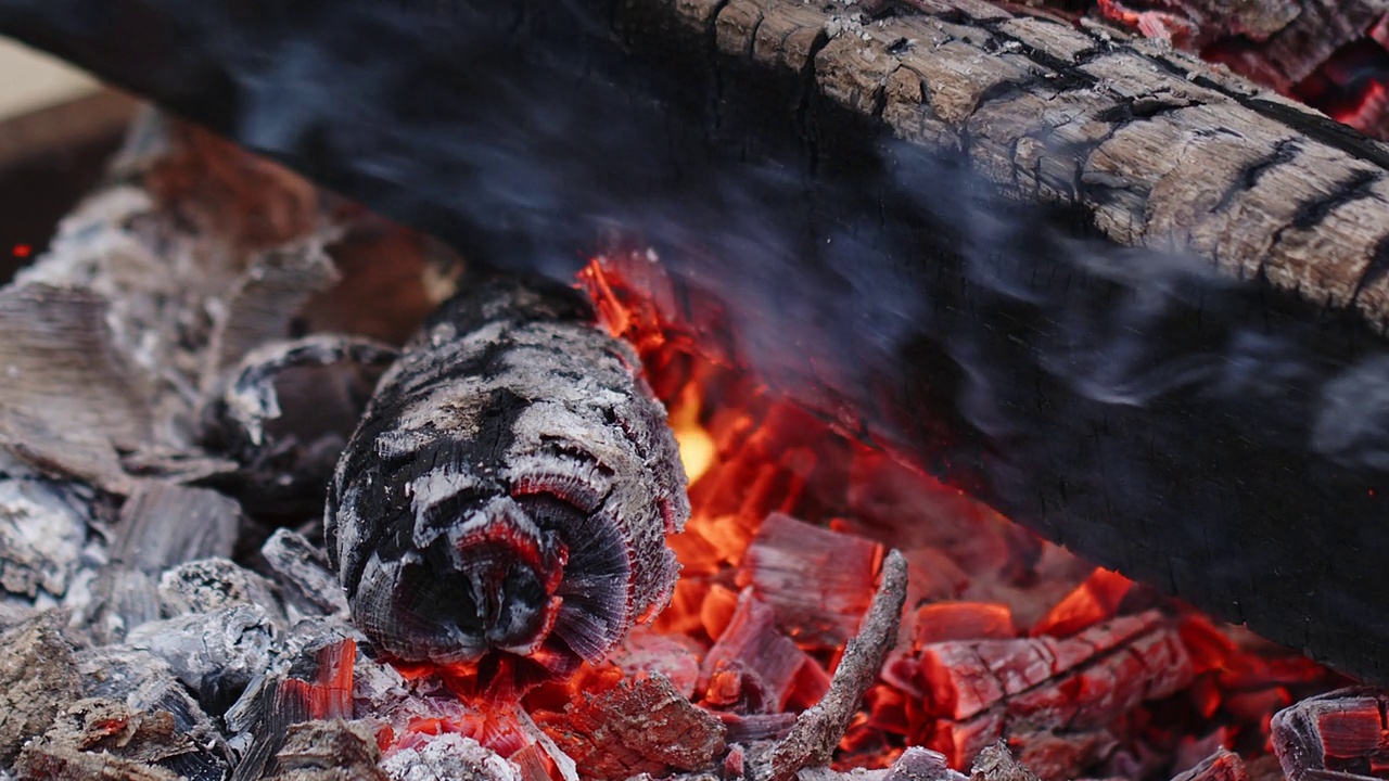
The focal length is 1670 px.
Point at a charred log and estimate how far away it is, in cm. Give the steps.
Location: (509, 493)
Endpoints: (478, 683), (550, 286)
Size in the image = sqrt((550 - 478)**2 + (683 - 286)**2) = 403 px
Actual size ~ 8.5 cm
Distance = focal length * actual size / size in the image = 1670 * 8.5 / 403 = 35.2 cm
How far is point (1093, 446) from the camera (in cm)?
36.6
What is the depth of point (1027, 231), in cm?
35.2
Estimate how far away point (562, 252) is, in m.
0.447
